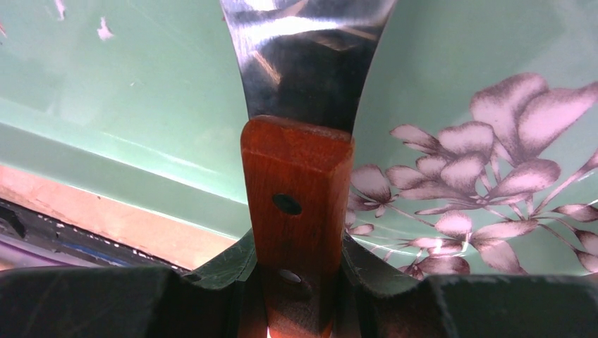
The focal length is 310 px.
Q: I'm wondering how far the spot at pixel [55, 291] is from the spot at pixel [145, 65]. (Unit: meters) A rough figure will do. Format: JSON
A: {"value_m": 0.09}
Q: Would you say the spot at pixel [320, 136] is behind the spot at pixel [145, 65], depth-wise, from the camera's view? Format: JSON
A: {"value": false}
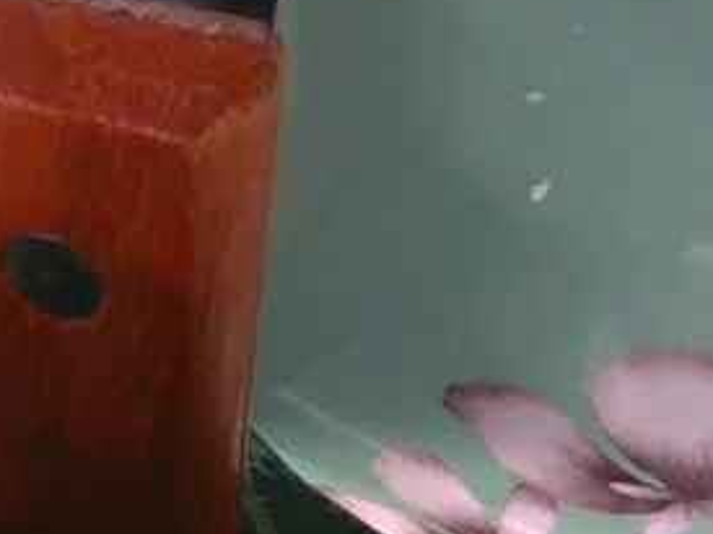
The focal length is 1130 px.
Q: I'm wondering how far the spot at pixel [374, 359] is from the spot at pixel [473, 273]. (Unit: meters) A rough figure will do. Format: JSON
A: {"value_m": 0.02}
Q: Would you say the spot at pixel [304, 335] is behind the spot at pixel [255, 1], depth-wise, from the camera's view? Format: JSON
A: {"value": true}
